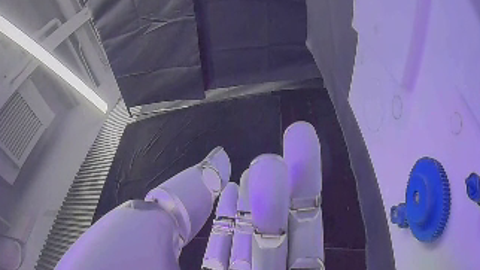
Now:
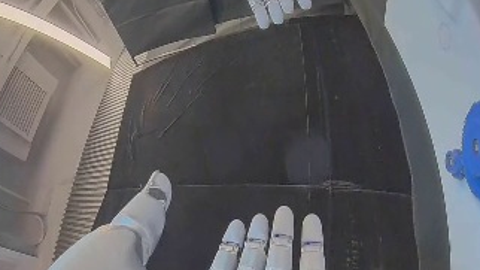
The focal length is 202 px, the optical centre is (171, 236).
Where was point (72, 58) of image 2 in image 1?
[71, 97]
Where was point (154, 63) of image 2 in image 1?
[146, 117]
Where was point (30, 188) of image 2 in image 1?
[13, 213]
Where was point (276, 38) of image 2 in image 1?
[258, 107]
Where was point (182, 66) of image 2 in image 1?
[172, 124]
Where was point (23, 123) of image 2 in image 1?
[15, 147]
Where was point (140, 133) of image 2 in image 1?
[127, 181]
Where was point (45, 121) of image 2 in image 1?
[37, 151]
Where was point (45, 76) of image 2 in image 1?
[43, 108]
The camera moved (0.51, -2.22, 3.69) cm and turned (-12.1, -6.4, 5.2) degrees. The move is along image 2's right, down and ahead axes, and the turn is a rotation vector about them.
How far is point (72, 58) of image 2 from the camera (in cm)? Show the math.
In image 1: (71, 97)
Lens distortion: too large to triangulate
Depth by eye ~ 171.8 cm
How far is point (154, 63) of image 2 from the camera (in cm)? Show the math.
In image 1: (146, 117)
Lens distortion: too large to triangulate
Depth by eye ~ 114.2 cm
